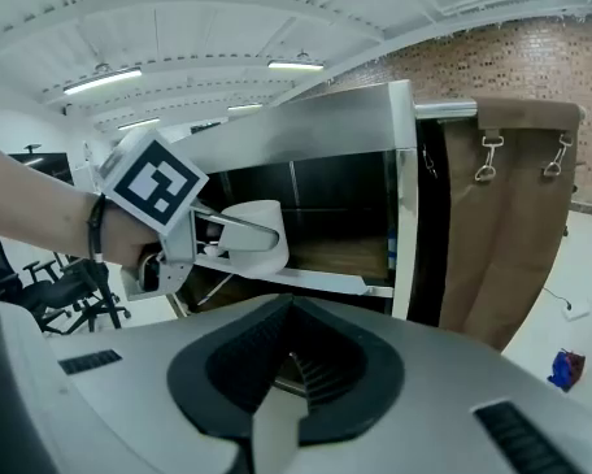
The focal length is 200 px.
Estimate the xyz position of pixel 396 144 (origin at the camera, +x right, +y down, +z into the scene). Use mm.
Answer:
(119, -104, 196)

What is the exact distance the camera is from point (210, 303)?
0.803m

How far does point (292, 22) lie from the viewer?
70.98 inches

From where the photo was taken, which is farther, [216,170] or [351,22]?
[351,22]

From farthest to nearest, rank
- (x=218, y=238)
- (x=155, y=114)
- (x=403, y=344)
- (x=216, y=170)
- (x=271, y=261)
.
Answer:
(x=155, y=114) → (x=216, y=170) → (x=271, y=261) → (x=218, y=238) → (x=403, y=344)

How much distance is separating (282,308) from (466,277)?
1.114ft

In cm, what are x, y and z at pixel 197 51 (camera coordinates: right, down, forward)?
(-163.6, -292.3, 209.9)

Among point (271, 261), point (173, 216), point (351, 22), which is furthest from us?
point (351, 22)

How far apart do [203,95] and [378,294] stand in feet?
18.391

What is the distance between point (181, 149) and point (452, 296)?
22.70 inches

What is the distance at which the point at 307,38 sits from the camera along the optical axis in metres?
2.294

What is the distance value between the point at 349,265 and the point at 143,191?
37.2 cm

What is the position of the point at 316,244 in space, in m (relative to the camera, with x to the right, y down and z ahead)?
(0.052, 0.021, 0.508)

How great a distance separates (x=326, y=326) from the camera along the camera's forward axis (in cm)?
8.7

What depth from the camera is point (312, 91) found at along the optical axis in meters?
4.050

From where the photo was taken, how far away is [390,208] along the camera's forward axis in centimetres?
62.3

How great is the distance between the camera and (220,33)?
177.0cm

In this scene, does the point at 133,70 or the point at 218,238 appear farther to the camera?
the point at 133,70

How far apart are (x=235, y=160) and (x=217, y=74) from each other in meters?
4.662

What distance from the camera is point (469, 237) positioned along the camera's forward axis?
0.240 metres

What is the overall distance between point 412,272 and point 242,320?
0.261m

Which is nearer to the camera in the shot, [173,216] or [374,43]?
[173,216]

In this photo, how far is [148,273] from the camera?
0.175 metres
